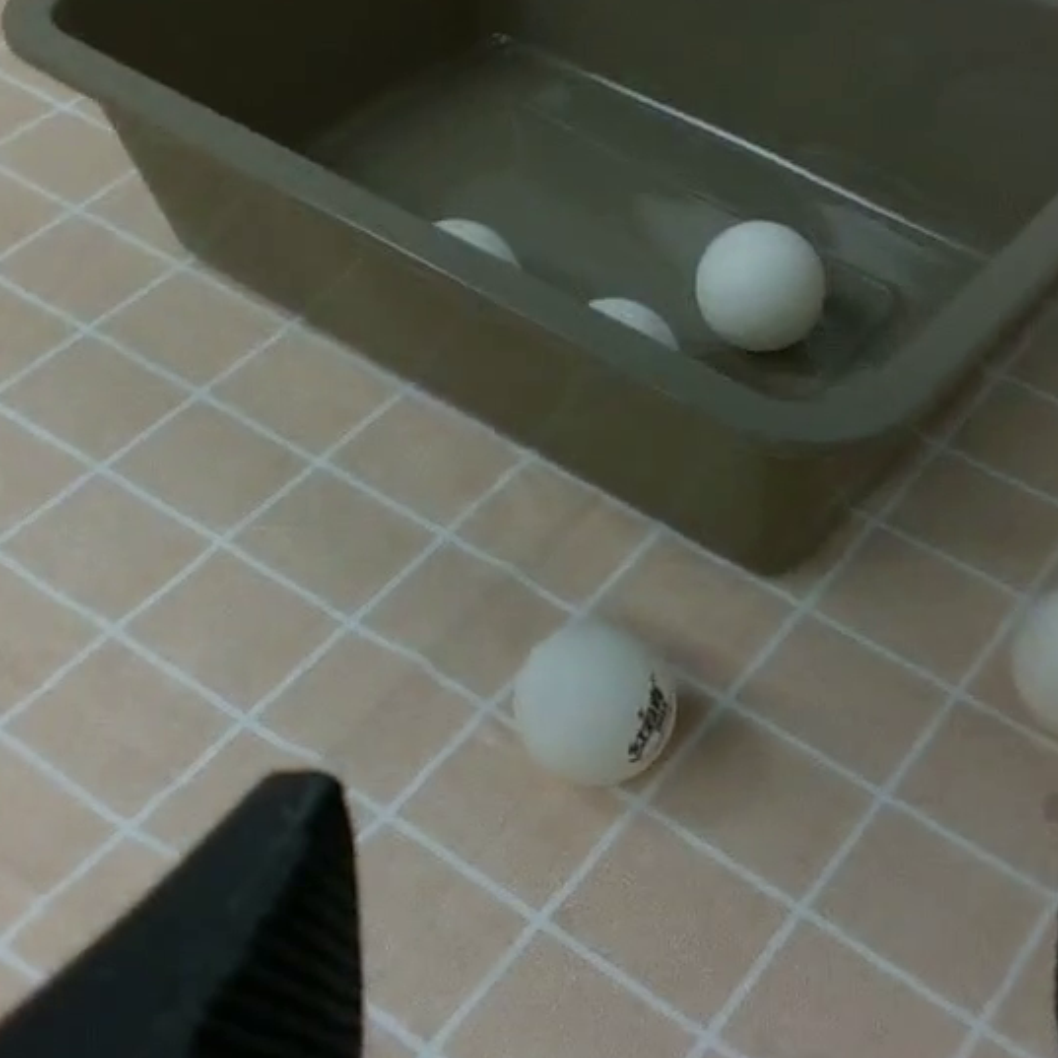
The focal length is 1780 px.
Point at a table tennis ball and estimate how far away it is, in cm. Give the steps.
Position in the image: (597, 706)
Endpoints: (521, 668), (665, 741)
Size in the image = sqrt((665 - 521)^2 + (741 - 668)^2) = 161 px
True size ≈ 3.9 cm
Distance = focal length * true size / size in the image = 1780 * 3.9 / 161 = 43.1 cm
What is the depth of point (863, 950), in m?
0.42
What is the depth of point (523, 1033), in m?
0.40
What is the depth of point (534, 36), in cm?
67.5
